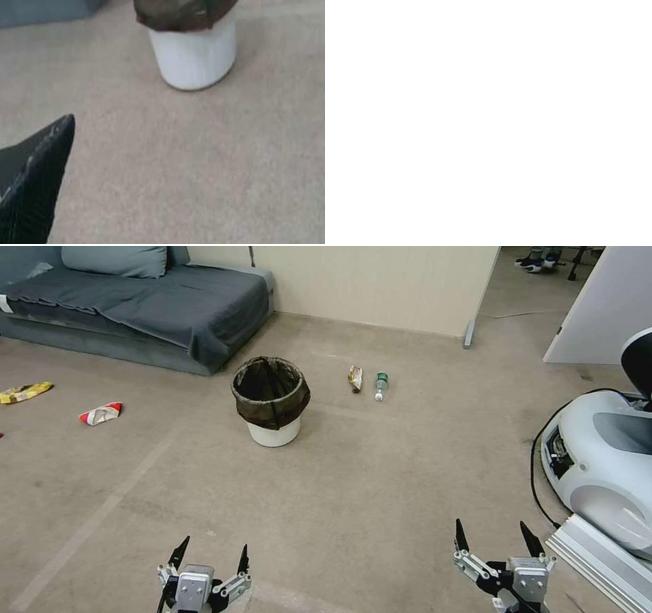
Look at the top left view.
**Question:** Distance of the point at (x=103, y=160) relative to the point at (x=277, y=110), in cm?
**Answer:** 37.8

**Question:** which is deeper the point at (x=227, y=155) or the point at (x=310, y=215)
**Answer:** point at (x=227, y=155)

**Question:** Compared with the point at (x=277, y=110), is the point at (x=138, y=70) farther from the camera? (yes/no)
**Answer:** yes

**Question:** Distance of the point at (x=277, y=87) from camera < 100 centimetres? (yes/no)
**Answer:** yes

